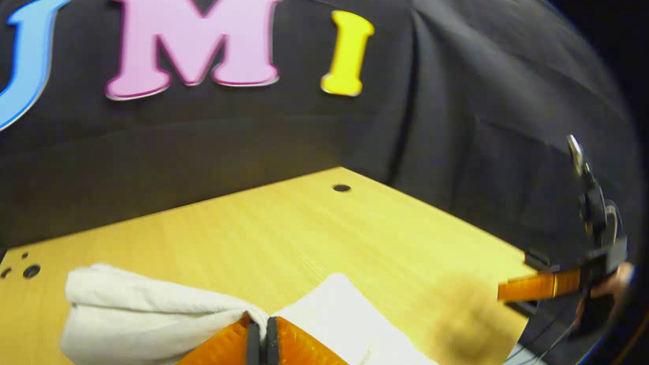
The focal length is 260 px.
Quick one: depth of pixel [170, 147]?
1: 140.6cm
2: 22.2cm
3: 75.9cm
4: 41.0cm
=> 4
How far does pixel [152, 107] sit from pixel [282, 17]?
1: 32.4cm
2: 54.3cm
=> 1
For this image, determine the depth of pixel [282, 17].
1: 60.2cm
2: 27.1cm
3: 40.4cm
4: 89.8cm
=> 3
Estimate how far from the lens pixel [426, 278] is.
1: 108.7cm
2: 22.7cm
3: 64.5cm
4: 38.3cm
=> 4
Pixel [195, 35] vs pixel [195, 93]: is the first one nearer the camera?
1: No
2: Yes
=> 2
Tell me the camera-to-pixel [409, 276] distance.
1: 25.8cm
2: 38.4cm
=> 2
